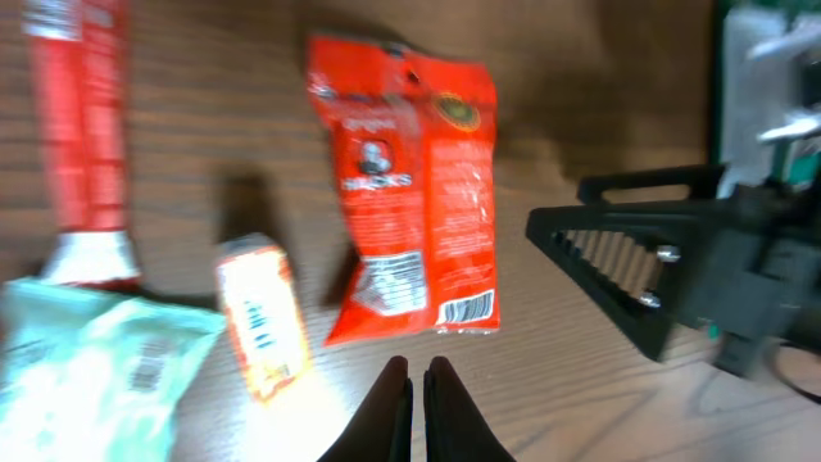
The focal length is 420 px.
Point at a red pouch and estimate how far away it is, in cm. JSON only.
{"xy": [406, 103], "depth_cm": 21.4}
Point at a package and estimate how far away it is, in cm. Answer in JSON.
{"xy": [107, 350], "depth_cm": 18.4}
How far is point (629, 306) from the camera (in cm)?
17.6
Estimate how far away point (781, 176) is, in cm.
35.9
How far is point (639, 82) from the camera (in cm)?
30.2
